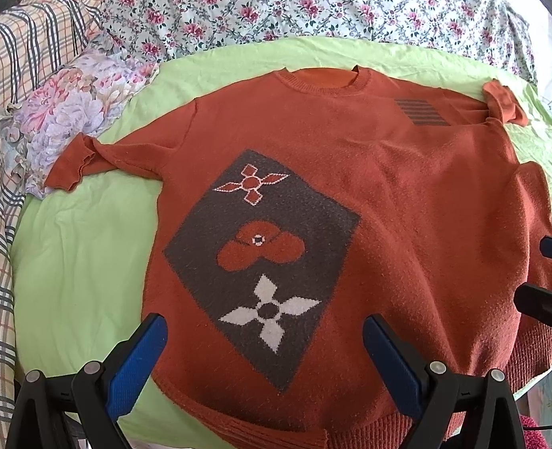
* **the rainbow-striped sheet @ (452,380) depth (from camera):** no rainbow-striped sheet visible
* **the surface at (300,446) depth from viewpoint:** 10.2 cm
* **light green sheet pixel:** (83,256)
